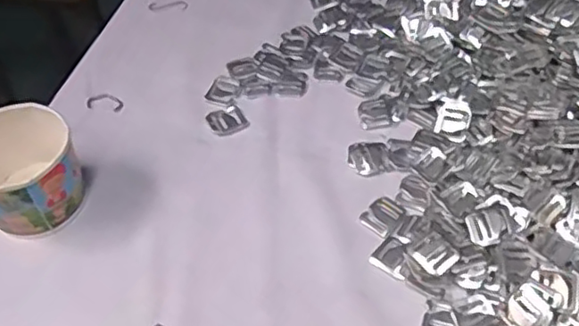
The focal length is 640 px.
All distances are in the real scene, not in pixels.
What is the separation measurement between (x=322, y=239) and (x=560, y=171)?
0.198 m

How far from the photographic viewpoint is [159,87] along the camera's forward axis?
659mm

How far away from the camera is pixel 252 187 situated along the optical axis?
563mm

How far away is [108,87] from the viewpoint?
67.6 cm

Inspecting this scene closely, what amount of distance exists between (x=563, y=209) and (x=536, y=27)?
0.212 metres

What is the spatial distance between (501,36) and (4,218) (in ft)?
1.568

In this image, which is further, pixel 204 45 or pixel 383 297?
pixel 204 45

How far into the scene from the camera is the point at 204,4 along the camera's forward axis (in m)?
0.746

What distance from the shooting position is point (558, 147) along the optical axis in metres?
0.516

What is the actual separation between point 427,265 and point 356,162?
0.125m

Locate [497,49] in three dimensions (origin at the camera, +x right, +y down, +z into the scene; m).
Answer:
(0.202, -0.110, 0.614)

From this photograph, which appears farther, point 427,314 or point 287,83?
point 287,83

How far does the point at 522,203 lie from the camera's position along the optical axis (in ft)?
1.679

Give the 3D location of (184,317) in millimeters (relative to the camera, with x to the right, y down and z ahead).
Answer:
(-79, 116, 493)

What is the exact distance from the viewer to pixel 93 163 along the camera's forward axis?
59.6 cm

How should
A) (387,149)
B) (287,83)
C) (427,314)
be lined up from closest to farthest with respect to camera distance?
(427,314) → (387,149) → (287,83)

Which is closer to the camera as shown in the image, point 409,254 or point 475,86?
point 409,254

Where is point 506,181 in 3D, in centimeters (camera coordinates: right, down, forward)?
(17.9, 1.6, 52.2)

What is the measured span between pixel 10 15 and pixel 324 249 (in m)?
1.126

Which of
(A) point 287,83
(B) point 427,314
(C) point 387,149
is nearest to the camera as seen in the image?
(B) point 427,314

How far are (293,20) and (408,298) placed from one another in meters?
0.353

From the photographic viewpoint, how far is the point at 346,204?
54.8cm

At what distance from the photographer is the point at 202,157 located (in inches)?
23.37
